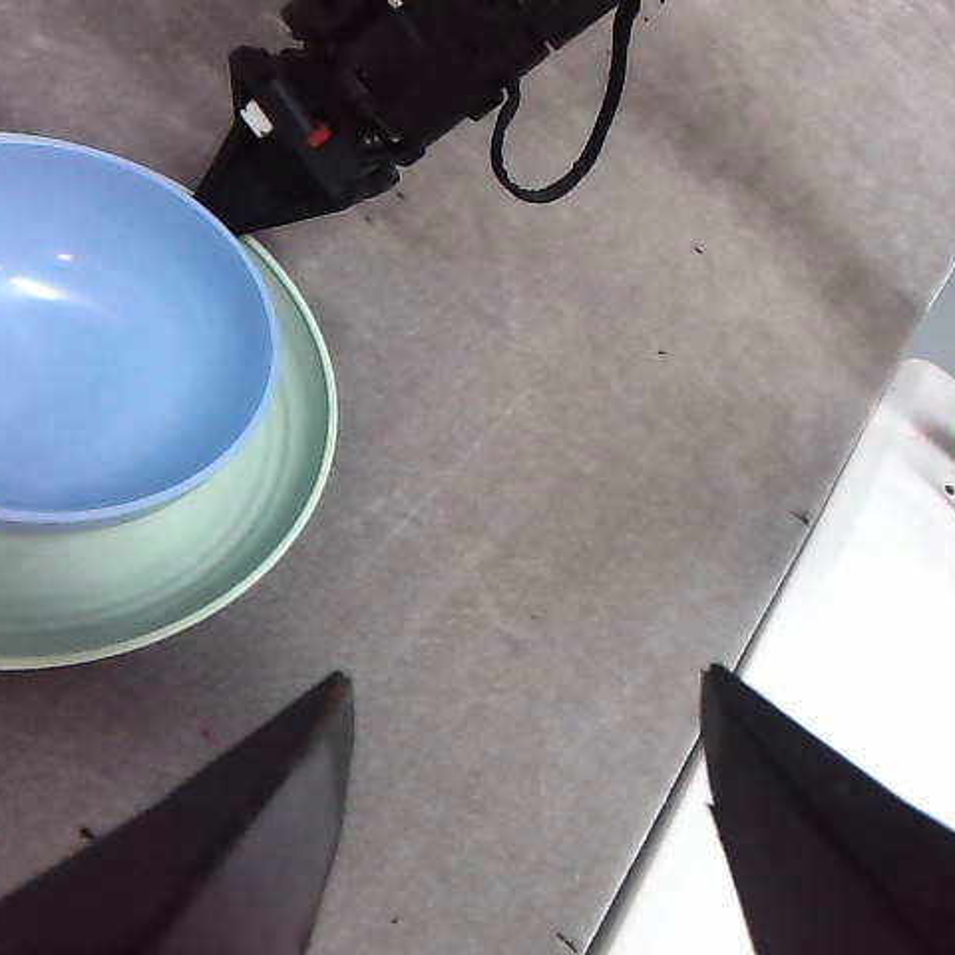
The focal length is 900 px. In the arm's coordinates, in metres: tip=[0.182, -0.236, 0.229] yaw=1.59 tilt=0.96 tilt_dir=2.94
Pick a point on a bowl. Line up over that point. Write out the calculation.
Bowl: pixel (58, 329)
Going straight down, the gripper lands at: (347, 907)
Offset right in the picture ≈ -0.121 m
Offset up in the picture ≈ 0.167 m
Picture right, in the arm's axes = (cos(yaw), sin(yaw)) = (cos(1.59), sin(1.59)) = (-0.019, 1.000)
Picture up, in the arm's axes = (-sin(yaw), cos(yaw)) = (-1.000, -0.019)
Move = offset right · picture right + offset up · picture up = -0.121 · (-0.019, 1.000) + 0.167 · (-1.000, -0.019) = (-0.165, -0.124) m
Target = tip + move = (0.182, -0.236) + (-0.165, -0.124) = (0.017, -0.360) m
Distance to move = √((-0.165)² + (-0.124)²) = 0.206 m
Lined up to begin with (within 0.02 m)? 0.206 ≥ 0.02, so no
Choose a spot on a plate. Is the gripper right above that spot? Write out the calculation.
Plate: pixel (176, 577)
Going straight down, the gripper lands at: (347, 907)
Offset right in the picture ≈ -0.068 m
Offset up in the picture ≈ 0.088 m
Picture right, in the arm's axes = (cos(yaw), sin(yaw)) = (cos(1.59), sin(1.59)) = (-0.019, 1.000)
Picture up, in the arm's axes = (-sin(yaw), cos(yaw)) = (-1.000, -0.019)
Move = offset right · picture right + offset up · picture up = -0.068 · (-0.019, 1.000) + 0.088 · (-1.000, -0.019) = (-0.087, -0.070) m
Target = tip + move = (0.182, -0.236) + (-0.087, -0.070) = (0.095, -0.306) m
Distance to move = √((-0.087)² + (-0.070)²) = 0.112 m
Lined up (within 0.02 m)? 0.112 ≥ 0.02, so no
